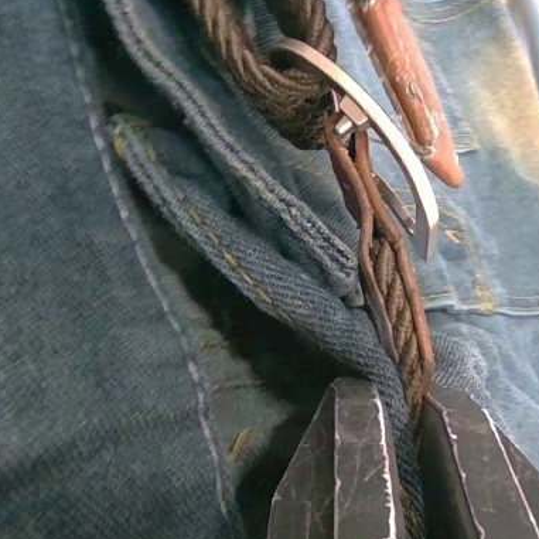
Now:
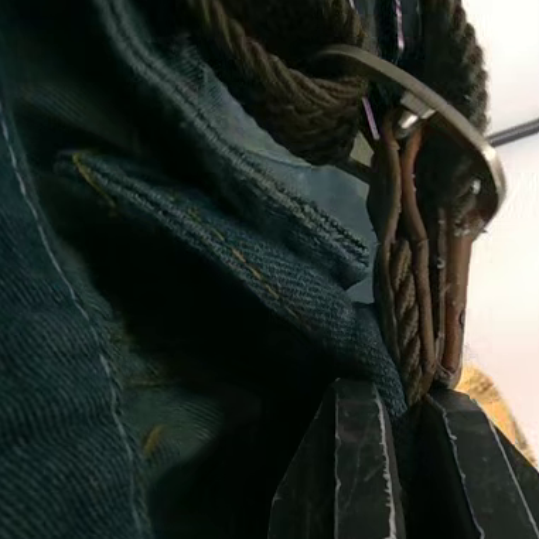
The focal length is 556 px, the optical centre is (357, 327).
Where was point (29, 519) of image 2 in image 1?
on the gripper
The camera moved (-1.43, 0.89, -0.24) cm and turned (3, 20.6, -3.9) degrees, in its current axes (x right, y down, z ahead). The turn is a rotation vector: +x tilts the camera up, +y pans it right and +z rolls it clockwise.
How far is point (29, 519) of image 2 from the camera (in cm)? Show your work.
In image 1: it moves with the camera, so can't triangulate
Depth by eye ≈ 6.0 cm
